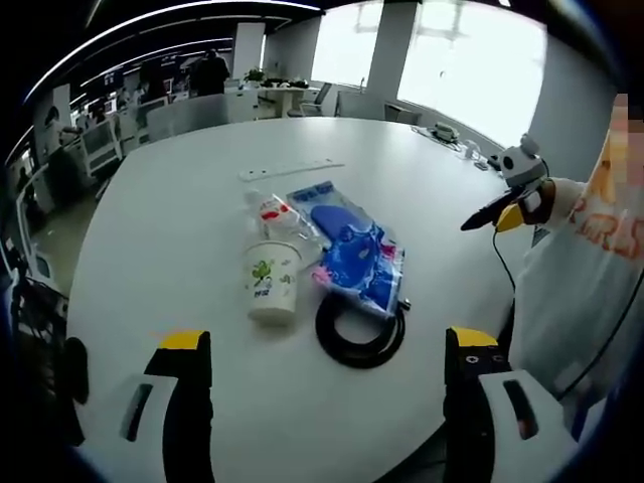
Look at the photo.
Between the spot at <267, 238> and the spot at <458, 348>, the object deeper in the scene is the spot at <267, 238>.
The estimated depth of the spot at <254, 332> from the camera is twenty-two centimetres.
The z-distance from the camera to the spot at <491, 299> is thirty centimetres.
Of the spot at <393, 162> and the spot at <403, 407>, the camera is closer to the spot at <403, 407>.
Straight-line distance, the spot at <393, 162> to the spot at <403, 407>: sixty-nine centimetres.
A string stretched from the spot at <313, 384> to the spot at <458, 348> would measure seventeen centimetres.
